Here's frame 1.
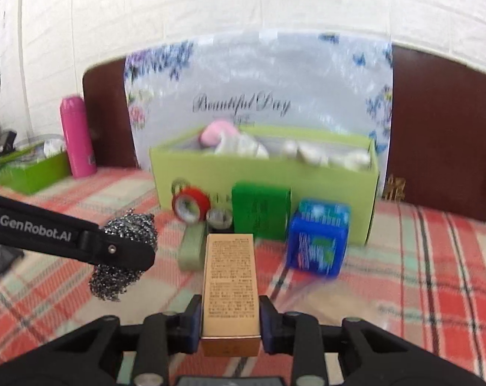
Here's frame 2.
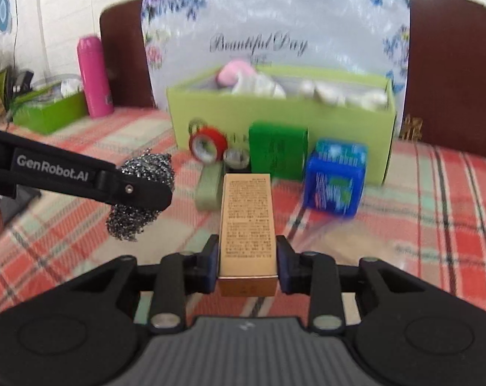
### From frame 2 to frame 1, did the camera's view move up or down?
up

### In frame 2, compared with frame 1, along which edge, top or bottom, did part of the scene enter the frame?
bottom

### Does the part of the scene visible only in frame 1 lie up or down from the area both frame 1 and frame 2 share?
up

